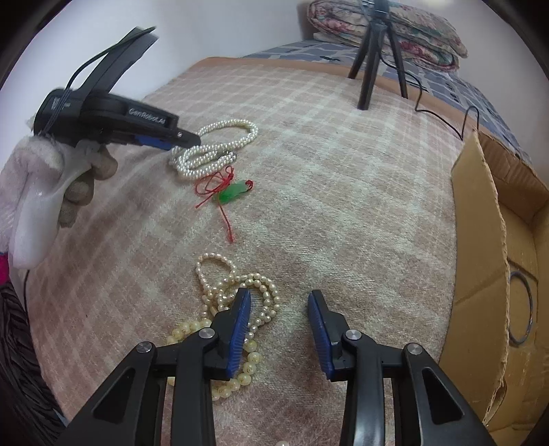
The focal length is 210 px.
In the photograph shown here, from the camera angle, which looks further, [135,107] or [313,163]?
[313,163]

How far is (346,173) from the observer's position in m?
0.170

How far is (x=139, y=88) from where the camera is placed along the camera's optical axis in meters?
0.339

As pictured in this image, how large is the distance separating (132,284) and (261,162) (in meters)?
0.153

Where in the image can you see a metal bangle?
[521,305]

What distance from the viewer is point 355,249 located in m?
0.135

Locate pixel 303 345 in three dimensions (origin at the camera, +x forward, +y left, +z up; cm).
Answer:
(11.0, -1.6, -6.1)

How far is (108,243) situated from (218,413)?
0.177 metres

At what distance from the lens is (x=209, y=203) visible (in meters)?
0.165

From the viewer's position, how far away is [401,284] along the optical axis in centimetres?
11.9

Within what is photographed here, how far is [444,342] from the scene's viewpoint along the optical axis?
0.095 m

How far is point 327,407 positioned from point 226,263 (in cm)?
11.1

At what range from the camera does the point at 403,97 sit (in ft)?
0.854

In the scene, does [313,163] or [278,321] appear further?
[313,163]

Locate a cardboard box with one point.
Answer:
(480,274)

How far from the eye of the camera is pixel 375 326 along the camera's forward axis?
0.359 feet

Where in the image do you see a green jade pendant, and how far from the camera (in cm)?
[233,194], 16.5 cm

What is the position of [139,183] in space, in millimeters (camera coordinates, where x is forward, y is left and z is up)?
(192, 151, 61)

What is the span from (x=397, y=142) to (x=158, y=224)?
25.5 cm

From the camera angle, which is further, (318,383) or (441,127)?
(441,127)
